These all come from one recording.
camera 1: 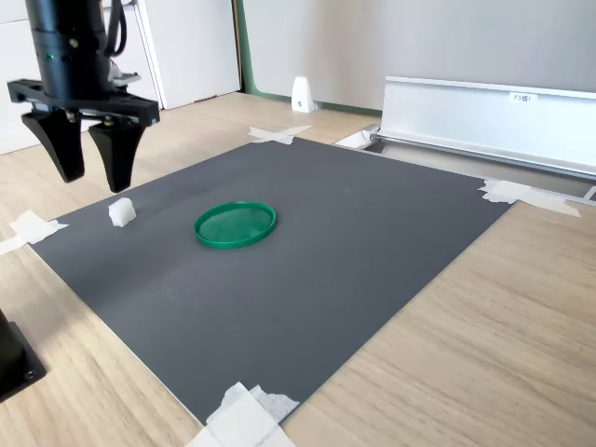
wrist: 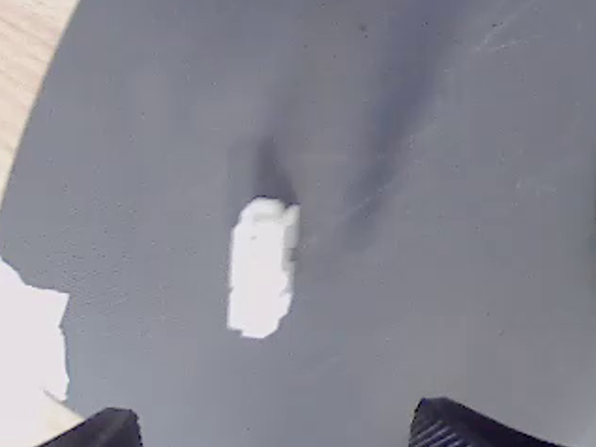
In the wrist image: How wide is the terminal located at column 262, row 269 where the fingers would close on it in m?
0.016 m
